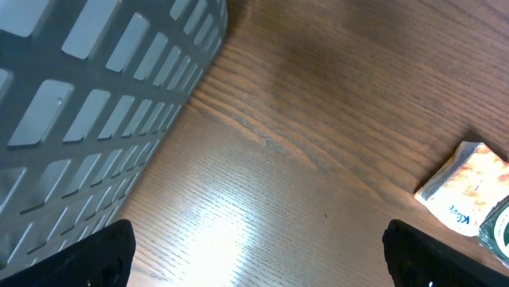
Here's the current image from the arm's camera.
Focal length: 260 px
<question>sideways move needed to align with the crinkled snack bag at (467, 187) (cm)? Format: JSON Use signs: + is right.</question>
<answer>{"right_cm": 19.0}</answer>
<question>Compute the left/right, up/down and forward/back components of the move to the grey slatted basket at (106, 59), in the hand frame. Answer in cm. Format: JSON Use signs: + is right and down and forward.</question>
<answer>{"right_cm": -6.7, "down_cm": -5.6, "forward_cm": 4.9}</answer>
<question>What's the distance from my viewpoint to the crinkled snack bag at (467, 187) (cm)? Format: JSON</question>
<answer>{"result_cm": 23.1}</answer>
